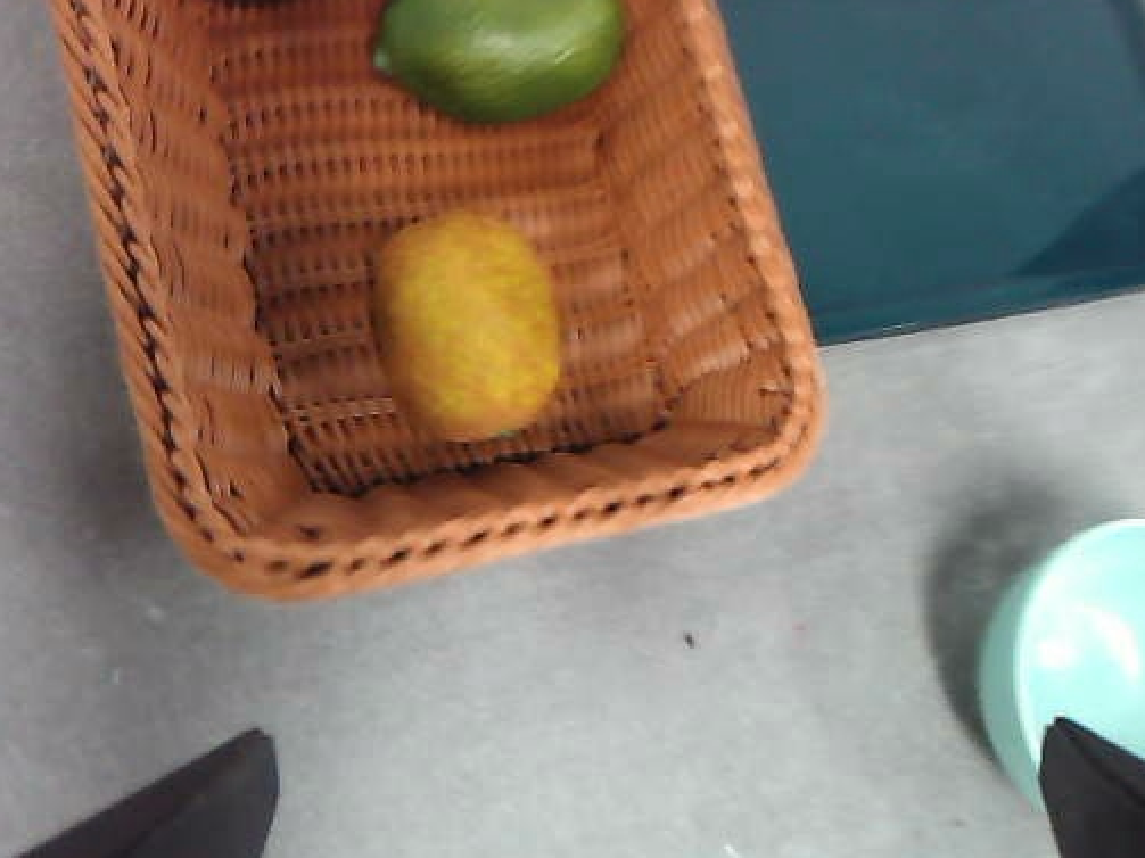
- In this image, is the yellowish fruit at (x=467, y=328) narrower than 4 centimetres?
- no
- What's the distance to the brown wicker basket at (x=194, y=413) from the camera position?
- about 27 centimetres
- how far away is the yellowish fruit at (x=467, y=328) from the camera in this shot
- about 31 centimetres
